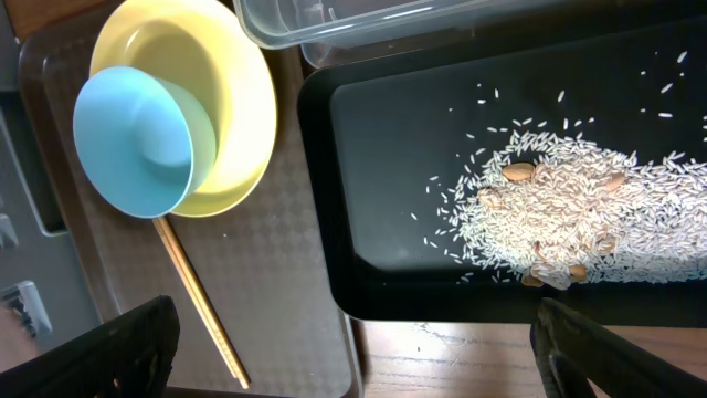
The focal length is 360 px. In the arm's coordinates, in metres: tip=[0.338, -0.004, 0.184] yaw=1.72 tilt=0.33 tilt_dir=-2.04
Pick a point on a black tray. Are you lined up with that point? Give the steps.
Black tray: pixel (389, 108)
Where the gripper would land: (418, 185)
Offset right in the picture ≈ -0.025 m
Offset up in the picture ≈ 0.056 m
Picture right, in the arm's axes = (cos(yaw), sin(yaw)) = (cos(1.72), sin(1.72)) = (-0.149, 0.989)
Picture up, in the arm's axes = (-sin(yaw), cos(yaw)) = (-0.989, -0.149)
Move = offset right × picture right + offset up × picture up = -0.025 × (-0.149, 0.989) + 0.056 × (-0.989, -0.149) = (-0.052, -0.033) m
Goal = tip + move = (0.338, -0.004) + (-0.052, -0.033) = (0.286, -0.037) m
Distance to move = √((-0.052)² + (-0.033)²) = 0.062 m
Lined up (within 0.02 m)? 0.062 ≥ 0.02, so no
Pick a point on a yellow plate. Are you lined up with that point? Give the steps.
Yellow plate: pixel (178, 39)
Where the gripper would land: (418, 185)
Offset right in the picture ≈ -0.203 m
Offset up in the picture ≈ 0.113 m
Picture right, in the arm's axes = (cos(yaw), sin(yaw)) = (cos(1.72), sin(1.72)) = (-0.149, 0.989)
Picture up, in the arm's axes = (-sin(yaw), cos(yaw)) = (-0.989, -0.149)
Move = offset right × picture right + offset up × picture up = -0.203 × (-0.149, 0.989) + 0.113 × (-0.989, -0.149) = (-0.082, -0.218) m
Goal = tip + move = (0.338, -0.004) + (-0.082, -0.218) = (0.256, -0.222) m
Distance to move = √((-0.082)² + (-0.218)²) = 0.233 m
Lined up (within 0.02 m)? 0.233 ≥ 0.02, so no
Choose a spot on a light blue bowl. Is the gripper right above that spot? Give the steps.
Light blue bowl: pixel (144, 128)
Where the gripper would land: (418, 185)
Offset right in the picture ≈ -0.253 m
Offset up in the picture ≈ 0.038 m
Picture right, in the arm's axes = (cos(yaw), sin(yaw)) = (cos(1.72), sin(1.72)) = (-0.149, 0.989)
Picture up, in the arm's axes = (-sin(yaw), cos(yaw)) = (-0.989, -0.149)
Move = offset right × picture right + offset up × picture up = -0.253 × (-0.149, 0.989) + 0.038 × (-0.989, -0.149) = (0.000, -0.256) m
Goal = tip + move = (0.338, -0.004) + (0.000, -0.256) = (0.338, -0.260) m
Distance to move = √(0.000² + (-0.256)²) = 0.256 m
Lined up (within 0.02 m)? 0.256 ≥ 0.02, so no
